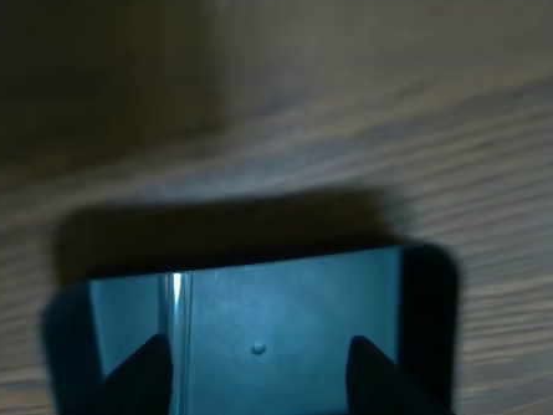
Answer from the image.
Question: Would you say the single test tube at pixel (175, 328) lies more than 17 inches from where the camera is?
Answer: Nope.

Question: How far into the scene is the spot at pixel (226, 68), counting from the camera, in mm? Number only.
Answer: 191

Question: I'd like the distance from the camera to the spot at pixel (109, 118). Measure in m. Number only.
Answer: 0.182

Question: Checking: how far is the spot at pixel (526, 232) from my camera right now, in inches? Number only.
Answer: 9.7

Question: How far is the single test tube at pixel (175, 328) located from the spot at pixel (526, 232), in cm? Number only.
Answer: 21.0

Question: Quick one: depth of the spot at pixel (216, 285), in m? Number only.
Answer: 0.207

